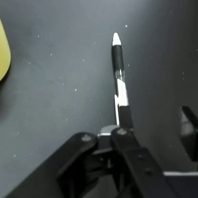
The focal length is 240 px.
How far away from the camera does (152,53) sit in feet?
0.961

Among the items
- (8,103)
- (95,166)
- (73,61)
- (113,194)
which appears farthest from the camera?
(73,61)

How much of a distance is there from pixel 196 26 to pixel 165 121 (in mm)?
153

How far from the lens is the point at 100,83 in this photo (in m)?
0.267

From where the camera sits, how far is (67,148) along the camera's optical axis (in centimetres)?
11.2

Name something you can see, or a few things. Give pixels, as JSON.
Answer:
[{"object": "pen", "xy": [118, 61]}]

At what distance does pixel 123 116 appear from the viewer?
0.485 feet

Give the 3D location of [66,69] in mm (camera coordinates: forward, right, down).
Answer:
(269, -36, -33)

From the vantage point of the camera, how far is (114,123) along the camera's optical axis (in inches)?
9.91

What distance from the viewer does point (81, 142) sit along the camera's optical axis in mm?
116

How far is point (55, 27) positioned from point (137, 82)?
0.392 ft

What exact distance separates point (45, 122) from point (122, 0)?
0.196 metres

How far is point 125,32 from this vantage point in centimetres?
30.0

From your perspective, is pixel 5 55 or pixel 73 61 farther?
pixel 73 61

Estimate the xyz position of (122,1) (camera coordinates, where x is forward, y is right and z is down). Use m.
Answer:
(0.320, 0.032, -0.133)

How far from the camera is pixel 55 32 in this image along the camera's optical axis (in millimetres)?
286

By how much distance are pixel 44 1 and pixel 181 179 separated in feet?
0.916

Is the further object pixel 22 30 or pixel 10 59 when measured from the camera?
pixel 22 30
